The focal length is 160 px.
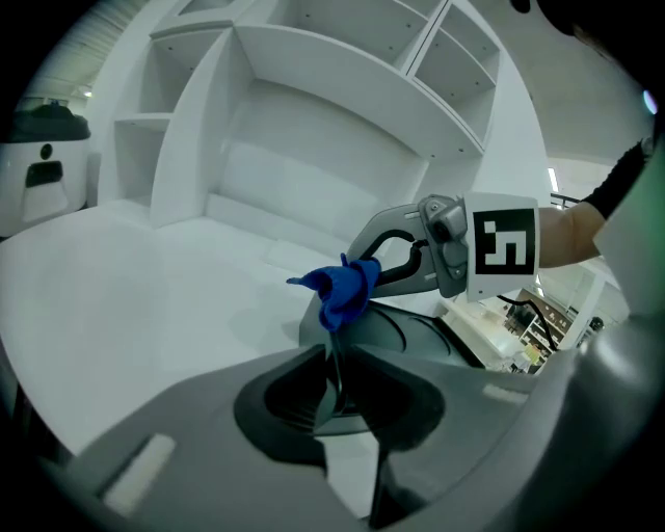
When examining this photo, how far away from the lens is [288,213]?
50.5 centimetres

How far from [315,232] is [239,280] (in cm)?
32.6

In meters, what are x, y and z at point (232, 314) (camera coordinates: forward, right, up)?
(0.185, -0.137, -0.064)

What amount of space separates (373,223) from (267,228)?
0.43 m

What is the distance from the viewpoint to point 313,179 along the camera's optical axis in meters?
0.48

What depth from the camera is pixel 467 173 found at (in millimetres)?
326

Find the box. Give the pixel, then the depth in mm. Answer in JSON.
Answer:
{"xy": [415, 333], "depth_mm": 176}

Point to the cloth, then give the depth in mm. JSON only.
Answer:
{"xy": [365, 265], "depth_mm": 147}

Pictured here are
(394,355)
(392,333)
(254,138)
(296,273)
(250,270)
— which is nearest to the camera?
(394,355)

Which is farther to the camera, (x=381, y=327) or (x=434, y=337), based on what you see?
(x=434, y=337)

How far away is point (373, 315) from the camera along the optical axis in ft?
0.56

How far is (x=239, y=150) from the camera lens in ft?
1.30

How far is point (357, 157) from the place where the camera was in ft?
1.54

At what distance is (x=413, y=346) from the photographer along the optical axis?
154 millimetres

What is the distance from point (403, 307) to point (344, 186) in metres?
0.44

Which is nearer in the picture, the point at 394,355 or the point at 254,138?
the point at 394,355

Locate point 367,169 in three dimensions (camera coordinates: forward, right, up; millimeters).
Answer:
(489, 117, 340)

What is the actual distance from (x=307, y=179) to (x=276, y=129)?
19.8cm

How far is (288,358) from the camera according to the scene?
0.266 ft
